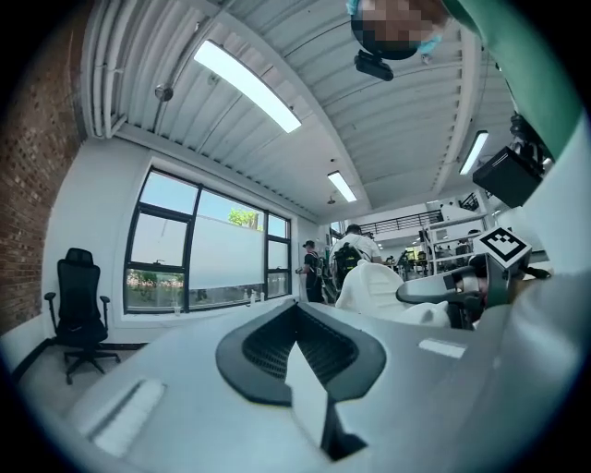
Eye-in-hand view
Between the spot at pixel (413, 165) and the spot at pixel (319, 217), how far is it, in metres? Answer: 2.949 m
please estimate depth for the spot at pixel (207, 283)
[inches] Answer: 79.0 in
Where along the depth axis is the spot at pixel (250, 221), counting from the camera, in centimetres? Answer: 290.8 cm
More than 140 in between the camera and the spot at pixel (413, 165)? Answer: No
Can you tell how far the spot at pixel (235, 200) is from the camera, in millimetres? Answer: 2661 mm
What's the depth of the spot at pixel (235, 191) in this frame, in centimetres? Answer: 247.0 cm
